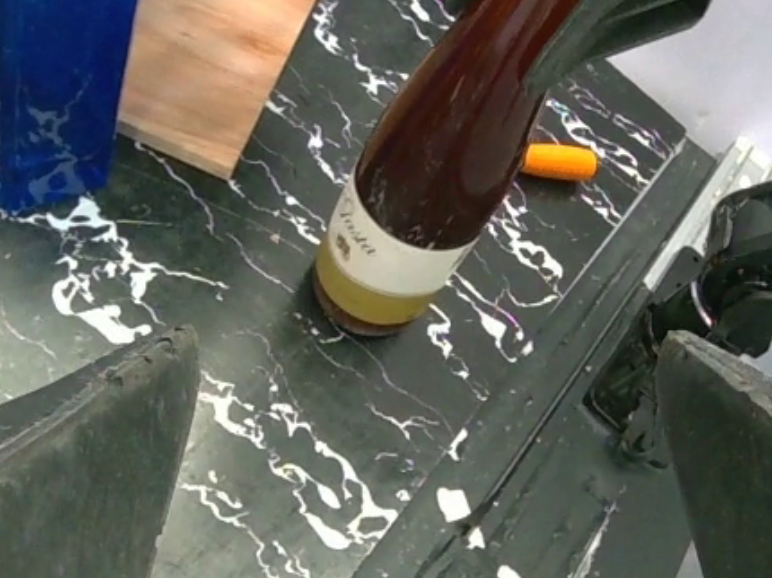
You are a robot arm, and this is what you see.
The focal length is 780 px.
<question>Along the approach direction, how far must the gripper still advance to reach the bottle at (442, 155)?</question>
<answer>It's 17.3 centimetres.</answer>
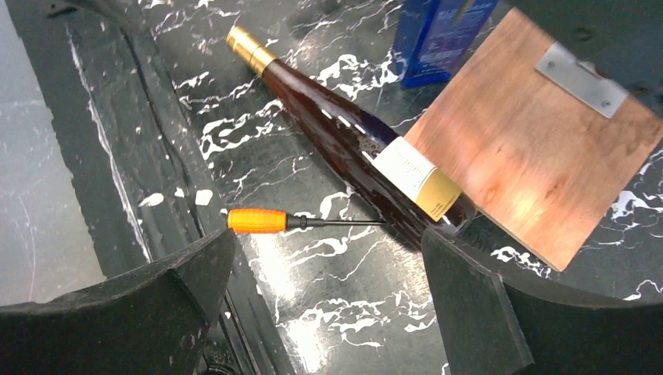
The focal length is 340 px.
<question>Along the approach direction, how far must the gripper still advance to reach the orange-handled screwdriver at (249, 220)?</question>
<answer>It's 12.9 centimetres.</answer>
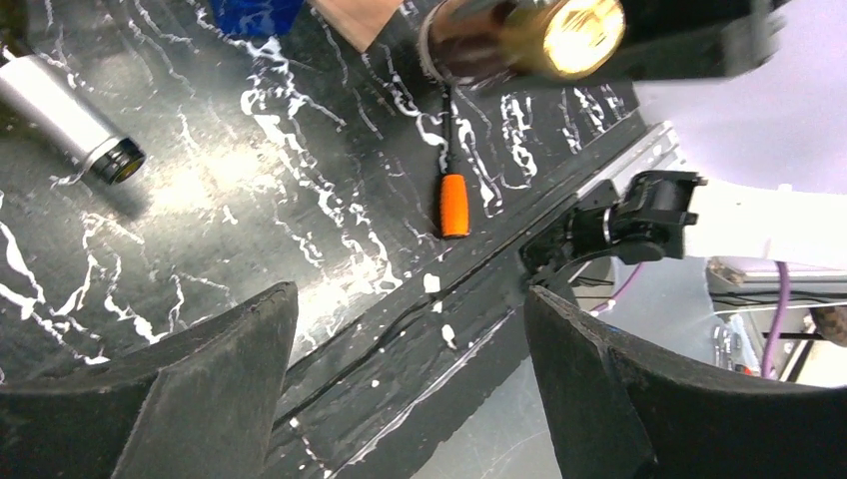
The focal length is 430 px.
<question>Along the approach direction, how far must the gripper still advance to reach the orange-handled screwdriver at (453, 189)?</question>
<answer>It's 23.8 centimetres.</answer>
